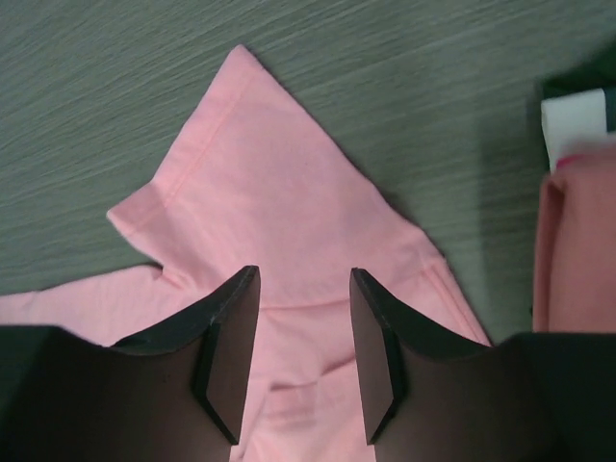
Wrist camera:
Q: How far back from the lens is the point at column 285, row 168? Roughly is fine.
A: Approx. 10in
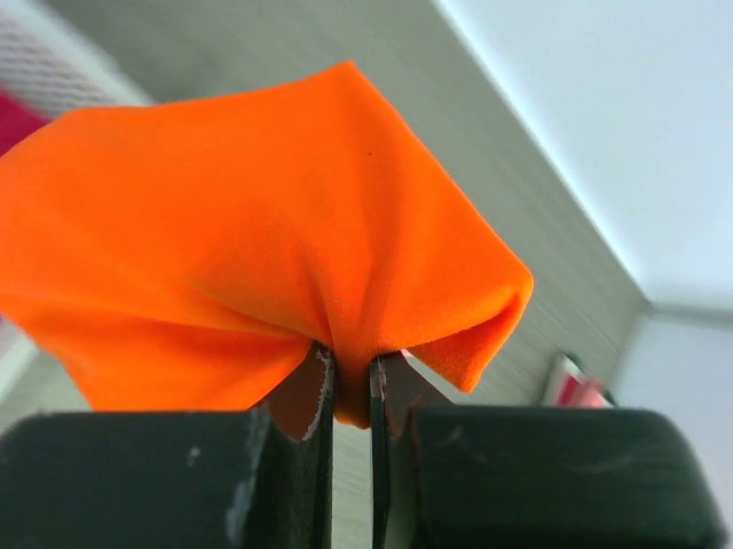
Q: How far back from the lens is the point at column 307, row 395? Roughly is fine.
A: Approx. 3in
